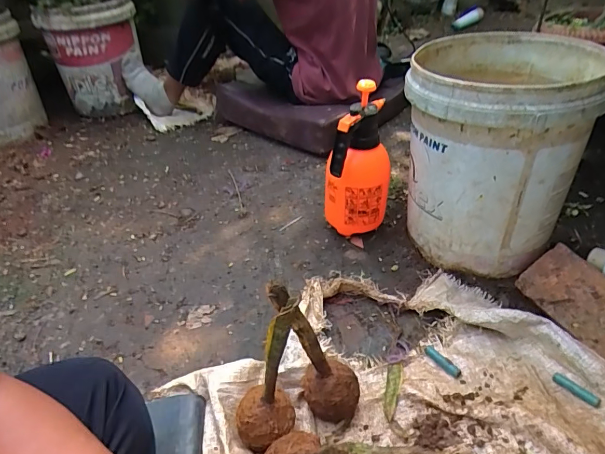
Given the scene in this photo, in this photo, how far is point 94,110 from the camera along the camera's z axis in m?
1.385

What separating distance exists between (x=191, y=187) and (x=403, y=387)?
0.721 m

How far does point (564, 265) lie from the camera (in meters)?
0.693

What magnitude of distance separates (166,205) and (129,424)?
0.686 meters

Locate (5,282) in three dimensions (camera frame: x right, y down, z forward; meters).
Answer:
(-0.590, 0.110, 0.833)

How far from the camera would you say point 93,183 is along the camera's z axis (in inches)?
44.01

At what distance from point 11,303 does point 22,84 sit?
782 millimetres

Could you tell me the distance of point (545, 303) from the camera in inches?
27.25

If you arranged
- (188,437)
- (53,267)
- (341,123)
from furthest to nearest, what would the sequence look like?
(53,267), (341,123), (188,437)

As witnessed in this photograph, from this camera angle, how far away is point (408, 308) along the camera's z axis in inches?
28.34

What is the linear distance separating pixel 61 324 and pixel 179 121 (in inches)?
32.28

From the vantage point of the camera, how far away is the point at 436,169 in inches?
27.57

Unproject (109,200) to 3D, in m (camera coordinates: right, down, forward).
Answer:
(-0.486, -0.068, 1.050)

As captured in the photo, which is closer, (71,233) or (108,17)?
(71,233)

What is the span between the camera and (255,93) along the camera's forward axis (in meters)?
1.401

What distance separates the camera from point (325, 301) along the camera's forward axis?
742 millimetres

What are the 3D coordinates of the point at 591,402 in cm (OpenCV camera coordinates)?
(38.8, 23.5, 56.7)

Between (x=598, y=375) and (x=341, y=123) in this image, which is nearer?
(x=598, y=375)

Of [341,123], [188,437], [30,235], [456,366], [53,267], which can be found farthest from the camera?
[30,235]

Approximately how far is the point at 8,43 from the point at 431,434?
138.9 cm

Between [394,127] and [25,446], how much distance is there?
3.969ft

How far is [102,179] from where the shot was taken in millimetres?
1134
